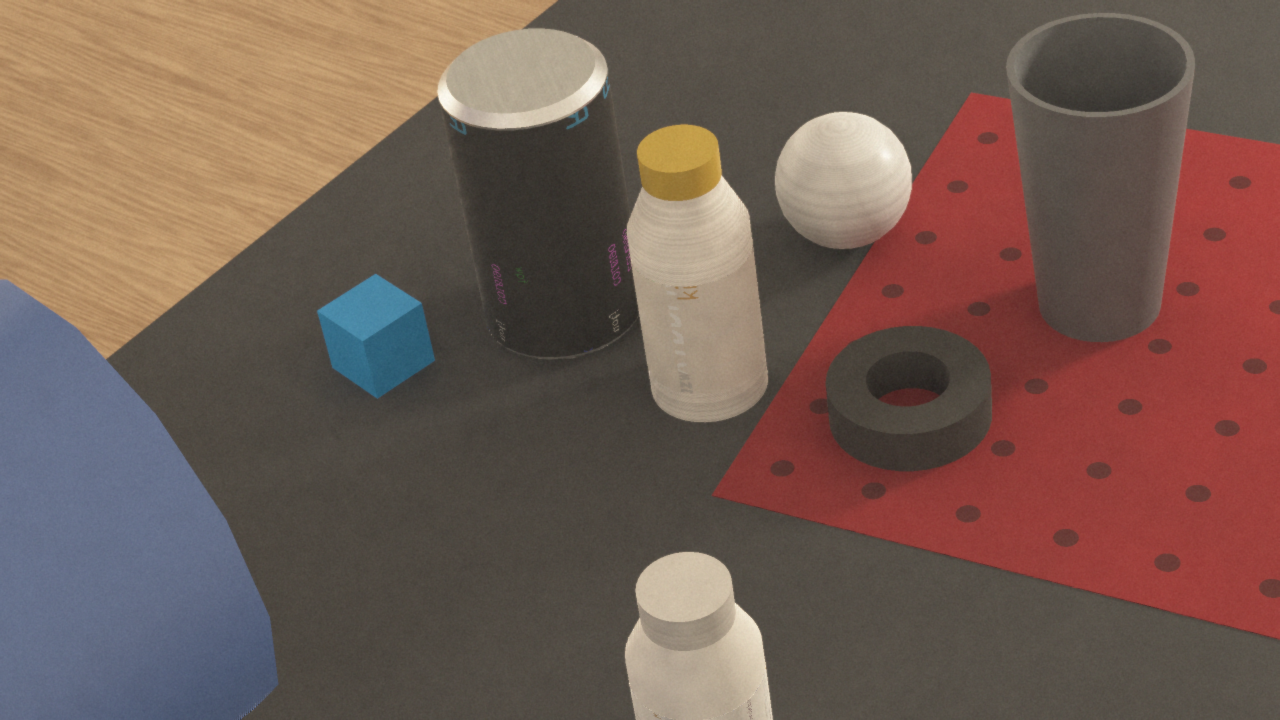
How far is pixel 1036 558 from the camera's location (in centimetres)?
85.9

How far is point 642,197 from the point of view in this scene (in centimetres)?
89.1

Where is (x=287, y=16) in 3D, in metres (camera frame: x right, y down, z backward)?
(-0.395, -0.385, -2.691)

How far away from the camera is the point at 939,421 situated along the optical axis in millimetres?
892

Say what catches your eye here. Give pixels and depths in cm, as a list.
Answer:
- bottle (694, 646): 73.8 cm

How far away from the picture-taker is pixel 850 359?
925 millimetres

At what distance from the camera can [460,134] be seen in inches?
35.93

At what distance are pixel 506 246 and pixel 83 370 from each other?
56.2 centimetres

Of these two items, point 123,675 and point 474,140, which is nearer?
point 123,675

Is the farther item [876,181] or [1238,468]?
[876,181]

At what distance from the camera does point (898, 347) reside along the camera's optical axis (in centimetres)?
92.7

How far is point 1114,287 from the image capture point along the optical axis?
923 mm

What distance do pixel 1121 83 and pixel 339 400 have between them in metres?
0.335

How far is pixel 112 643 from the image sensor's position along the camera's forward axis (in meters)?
0.372

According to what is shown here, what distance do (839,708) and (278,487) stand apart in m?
0.252

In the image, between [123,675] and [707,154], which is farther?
[707,154]

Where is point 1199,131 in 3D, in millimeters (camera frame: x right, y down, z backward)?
(243, -99, -1041)

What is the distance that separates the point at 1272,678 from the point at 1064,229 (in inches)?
7.65
